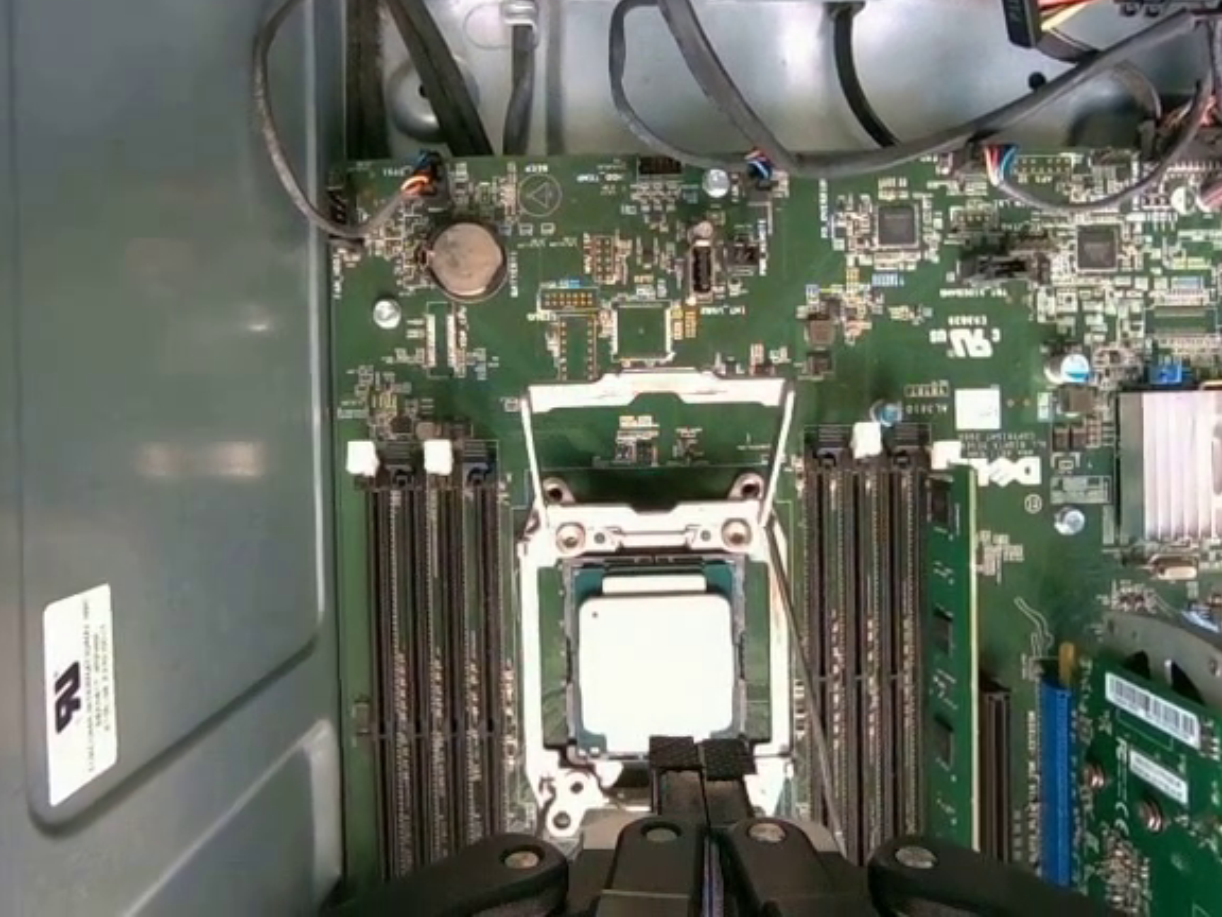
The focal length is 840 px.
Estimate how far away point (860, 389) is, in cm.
24.0
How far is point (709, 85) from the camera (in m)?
0.186
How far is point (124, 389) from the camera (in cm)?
14.4
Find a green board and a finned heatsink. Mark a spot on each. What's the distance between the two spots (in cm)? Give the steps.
Green board: at (911, 289), depth: about 24.0 cm
Finned heatsink: at (1208, 455), depth: about 23.0 cm
Offset in the image plane: about 9.2 cm
Depth offset = 24.0 - 23.0 = 1.0 cm
Distance = sqrt(offset in the image plane^2 + depth offset^2) = sqrt(9.2^2 + 1.0^2) = 9.3 cm
